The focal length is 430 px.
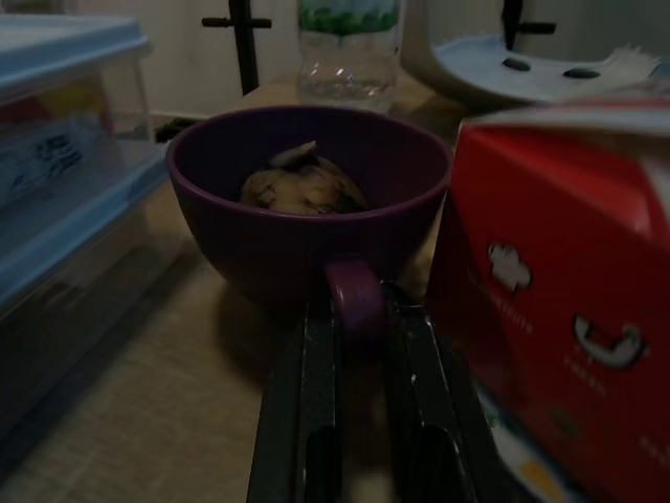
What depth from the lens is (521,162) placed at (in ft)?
0.341

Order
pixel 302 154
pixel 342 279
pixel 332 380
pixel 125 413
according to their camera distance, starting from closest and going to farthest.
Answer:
pixel 332 380
pixel 342 279
pixel 125 413
pixel 302 154

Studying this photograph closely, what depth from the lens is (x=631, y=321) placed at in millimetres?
85

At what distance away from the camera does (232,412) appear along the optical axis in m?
0.151

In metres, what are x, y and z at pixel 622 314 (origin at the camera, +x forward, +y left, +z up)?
(0.086, -0.059, -0.013)

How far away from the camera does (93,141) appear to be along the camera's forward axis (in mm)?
184

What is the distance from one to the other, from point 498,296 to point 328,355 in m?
0.065

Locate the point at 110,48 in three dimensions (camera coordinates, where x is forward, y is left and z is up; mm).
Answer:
(175, 93, 84)

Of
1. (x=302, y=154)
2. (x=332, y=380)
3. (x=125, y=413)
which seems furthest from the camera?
(x=302, y=154)

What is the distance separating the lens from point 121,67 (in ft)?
0.615

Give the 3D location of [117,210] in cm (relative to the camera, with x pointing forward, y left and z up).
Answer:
(17.5, 8.9, 1.7)

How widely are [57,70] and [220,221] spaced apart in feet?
0.317

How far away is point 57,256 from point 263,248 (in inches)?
3.32

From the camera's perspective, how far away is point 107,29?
0.173 m

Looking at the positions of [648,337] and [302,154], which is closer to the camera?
[648,337]

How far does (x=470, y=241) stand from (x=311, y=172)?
0.094 meters

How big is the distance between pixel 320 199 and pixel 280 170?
0.024 m

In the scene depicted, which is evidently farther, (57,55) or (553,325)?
(57,55)

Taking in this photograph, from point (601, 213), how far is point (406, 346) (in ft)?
0.162

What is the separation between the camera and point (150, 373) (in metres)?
0.163

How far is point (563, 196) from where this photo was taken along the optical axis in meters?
0.094

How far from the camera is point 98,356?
168 mm

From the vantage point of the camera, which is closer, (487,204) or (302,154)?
(487,204)
